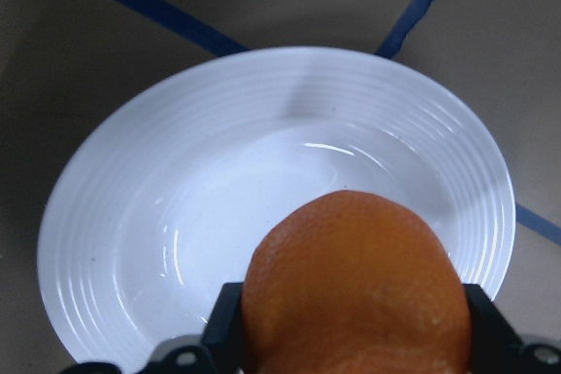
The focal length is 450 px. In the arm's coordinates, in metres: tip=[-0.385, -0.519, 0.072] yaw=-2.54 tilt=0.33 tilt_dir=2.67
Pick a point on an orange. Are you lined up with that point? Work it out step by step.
Orange: pixel (354, 290)
Going straight down, the gripper lands at: (313, 195)
Offset right in the image ≈ -0.005 m, after correcting for the viewing angle (in raw pixels, the point is right of the landing spot)
Offset up in the image ≈ 0.030 m, after correcting for the viewing angle (in raw pixels, the point is below the landing spot)
Image right, in the arm's axes = (cos(yaw), sin(yaw)) = (cos(-2.54), sin(-2.54)) = (-0.824, -0.566)
Image up, in the arm's axes = (-sin(yaw), cos(yaw)) = (0.566, -0.824)
Move = offset right · image right + offset up · image up = -0.005 · (-0.824, -0.566) + 0.030 · (0.566, -0.824) = (0.021, -0.022) m
New position = tip + move = (-0.385, -0.519) + (0.021, -0.022) = (-0.364, -0.541) m
Distance to move = √(0.021² + (-0.022)²) = 0.030 m
Lined up (within 0.02 m)? 0.030 ≥ 0.02, so no
